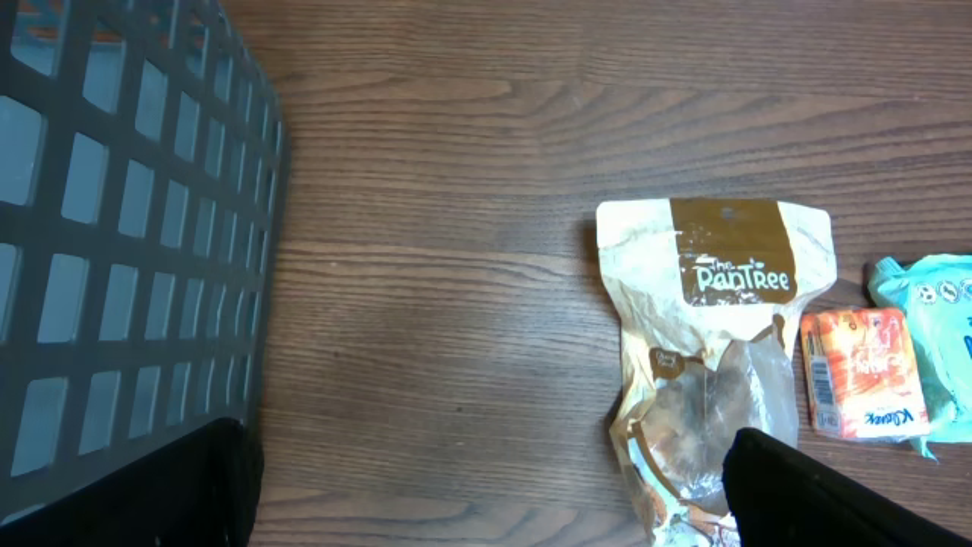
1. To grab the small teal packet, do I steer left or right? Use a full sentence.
To center on the small teal packet, the arm must translate right.
